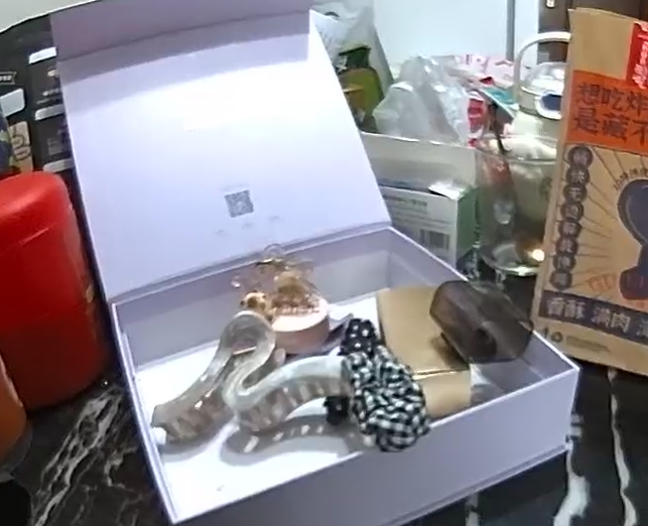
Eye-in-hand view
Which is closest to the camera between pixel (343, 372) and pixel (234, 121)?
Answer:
pixel (343, 372)
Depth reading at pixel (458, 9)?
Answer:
approximately 40.9 in
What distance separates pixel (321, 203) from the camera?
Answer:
approximately 18.9 in
